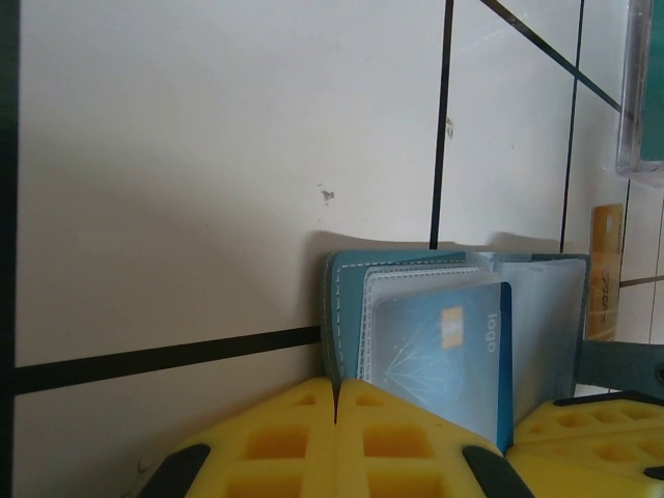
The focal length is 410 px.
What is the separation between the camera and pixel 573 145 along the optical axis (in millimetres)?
186

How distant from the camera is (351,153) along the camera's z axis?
0.10 m

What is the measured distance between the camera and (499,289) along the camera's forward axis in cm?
13.3

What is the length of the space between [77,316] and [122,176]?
0.074ft

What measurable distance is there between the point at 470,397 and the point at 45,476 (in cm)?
10.3

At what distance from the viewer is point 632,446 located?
121 mm

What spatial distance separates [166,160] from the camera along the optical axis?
0.07 m

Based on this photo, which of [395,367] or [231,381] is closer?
[231,381]

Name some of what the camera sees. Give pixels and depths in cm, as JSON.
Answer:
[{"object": "tan-orange card", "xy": [605, 272], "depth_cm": 22.9}]

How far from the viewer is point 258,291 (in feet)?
0.27

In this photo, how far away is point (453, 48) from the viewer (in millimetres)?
120

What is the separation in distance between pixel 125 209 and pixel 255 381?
1.66 inches

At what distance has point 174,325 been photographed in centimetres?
7.2

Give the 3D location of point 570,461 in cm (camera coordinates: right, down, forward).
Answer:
(6.9, 6.0, 11.7)

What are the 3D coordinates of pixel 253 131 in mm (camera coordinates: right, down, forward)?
(-15, -23, 79)

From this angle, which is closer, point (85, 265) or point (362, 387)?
point (85, 265)

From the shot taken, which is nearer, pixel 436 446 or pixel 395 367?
pixel 436 446

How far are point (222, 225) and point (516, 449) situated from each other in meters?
0.12
